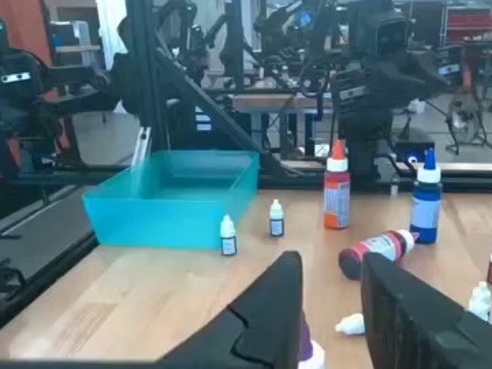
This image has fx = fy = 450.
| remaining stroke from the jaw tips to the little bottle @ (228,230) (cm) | 39.3 |
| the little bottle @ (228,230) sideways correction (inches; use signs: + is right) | -3.5 |
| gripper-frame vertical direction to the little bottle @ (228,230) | down |
